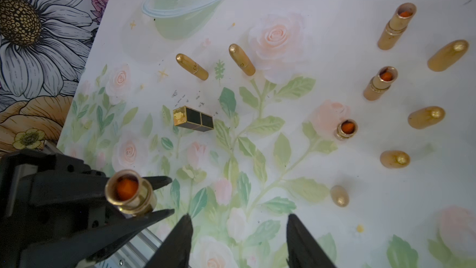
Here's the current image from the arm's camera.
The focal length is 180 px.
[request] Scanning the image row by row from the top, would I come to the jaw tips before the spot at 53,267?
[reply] Yes.
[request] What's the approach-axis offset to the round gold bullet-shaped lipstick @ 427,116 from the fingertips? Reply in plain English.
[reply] The round gold bullet-shaped lipstick @ 427,116: 10.7 centimeters.
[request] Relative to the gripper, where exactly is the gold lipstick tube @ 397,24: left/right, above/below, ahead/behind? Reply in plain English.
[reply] It's 17.2 centimeters right, 8.5 centimeters up and 15.9 centimeters forward.
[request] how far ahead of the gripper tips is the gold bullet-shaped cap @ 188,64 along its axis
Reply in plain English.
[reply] 23.8 centimeters along the approach axis.
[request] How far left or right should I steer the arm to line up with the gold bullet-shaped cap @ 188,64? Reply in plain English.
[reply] For the gold bullet-shaped cap @ 188,64: 8.5 centimeters left.
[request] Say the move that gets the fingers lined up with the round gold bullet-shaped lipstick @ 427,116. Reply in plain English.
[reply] 19.3 centimeters right and 0.7 centimeters up should do it.
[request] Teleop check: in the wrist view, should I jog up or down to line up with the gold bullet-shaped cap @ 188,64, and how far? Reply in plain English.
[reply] Approximately 2.9 centimeters up.
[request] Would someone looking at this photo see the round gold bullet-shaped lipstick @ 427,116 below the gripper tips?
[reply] No.
